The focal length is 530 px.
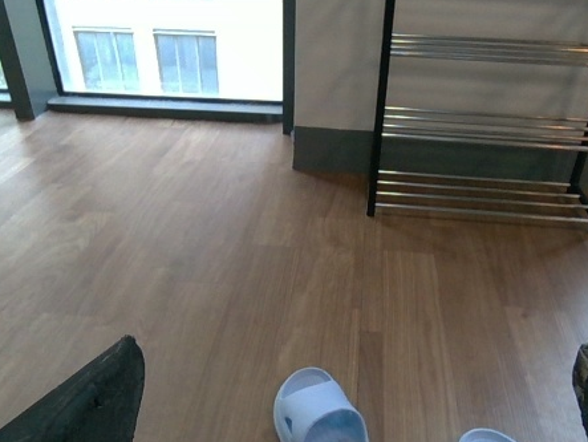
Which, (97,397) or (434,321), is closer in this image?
(97,397)

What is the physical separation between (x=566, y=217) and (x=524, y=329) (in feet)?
1.369

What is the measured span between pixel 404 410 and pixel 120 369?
679mm

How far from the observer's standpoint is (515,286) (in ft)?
3.015

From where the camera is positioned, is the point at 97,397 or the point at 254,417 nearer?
the point at 97,397

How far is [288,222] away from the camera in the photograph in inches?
44.33

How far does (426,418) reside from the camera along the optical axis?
692mm

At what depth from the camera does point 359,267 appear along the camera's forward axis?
976 mm

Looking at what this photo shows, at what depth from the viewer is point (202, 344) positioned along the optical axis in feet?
2.666

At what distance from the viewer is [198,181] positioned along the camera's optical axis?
51.66 inches

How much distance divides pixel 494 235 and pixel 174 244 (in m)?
0.644

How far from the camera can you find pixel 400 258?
999mm

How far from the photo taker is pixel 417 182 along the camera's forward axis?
1285 mm

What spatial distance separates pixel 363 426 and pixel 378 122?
0.671 meters

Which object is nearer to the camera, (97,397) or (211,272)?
(97,397)

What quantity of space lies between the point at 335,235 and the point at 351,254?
0.244ft

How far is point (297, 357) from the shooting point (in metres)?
0.784

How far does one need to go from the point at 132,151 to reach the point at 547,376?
1.178 metres

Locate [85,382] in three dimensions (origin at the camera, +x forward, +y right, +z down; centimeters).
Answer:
(8.1, -3.2, 2.5)

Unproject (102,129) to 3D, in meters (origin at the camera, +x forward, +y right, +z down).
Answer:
(1.638, -0.581, -0.278)

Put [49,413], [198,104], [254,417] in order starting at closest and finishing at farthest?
[49,413]
[254,417]
[198,104]

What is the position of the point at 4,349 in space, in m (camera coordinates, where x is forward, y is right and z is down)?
(0.815, -0.446, 0.199)

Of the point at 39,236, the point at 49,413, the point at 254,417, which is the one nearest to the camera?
the point at 49,413
